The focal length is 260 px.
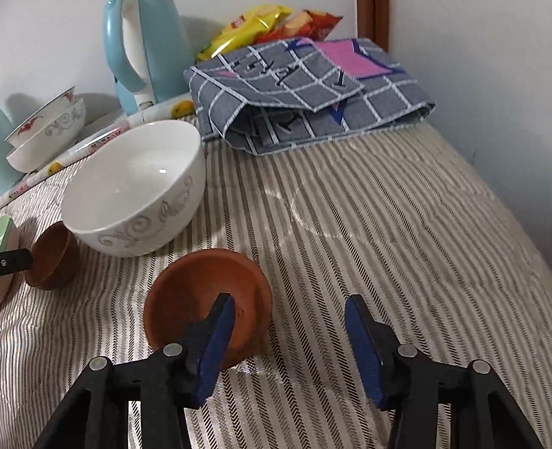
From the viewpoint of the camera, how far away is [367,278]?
0.155m

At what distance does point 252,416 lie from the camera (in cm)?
11.0

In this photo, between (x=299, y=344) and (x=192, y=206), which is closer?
(x=299, y=344)

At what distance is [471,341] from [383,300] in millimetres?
67

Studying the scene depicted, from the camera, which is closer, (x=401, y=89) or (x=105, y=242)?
(x=105, y=242)

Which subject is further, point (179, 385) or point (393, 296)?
point (393, 296)

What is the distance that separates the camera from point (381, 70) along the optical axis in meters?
0.267

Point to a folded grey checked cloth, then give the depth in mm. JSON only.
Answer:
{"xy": [311, 92], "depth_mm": 261}

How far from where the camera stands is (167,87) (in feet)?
1.084

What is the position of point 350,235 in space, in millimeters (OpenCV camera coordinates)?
(52, 7, 178)

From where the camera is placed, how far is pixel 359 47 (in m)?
0.282

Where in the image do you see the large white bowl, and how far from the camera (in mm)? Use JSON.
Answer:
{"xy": [136, 190], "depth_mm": 207}

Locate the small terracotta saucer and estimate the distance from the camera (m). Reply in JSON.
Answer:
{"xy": [204, 292], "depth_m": 0.145}

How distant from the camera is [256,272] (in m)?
0.135

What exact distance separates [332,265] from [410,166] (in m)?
0.134

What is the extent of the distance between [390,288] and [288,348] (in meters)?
0.072

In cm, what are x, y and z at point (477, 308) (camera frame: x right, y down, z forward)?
(13.2, 5.4, 12.8)

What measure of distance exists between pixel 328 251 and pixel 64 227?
228mm

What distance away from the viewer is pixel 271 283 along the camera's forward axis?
0.529 feet

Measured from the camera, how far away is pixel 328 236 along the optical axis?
7.07 inches
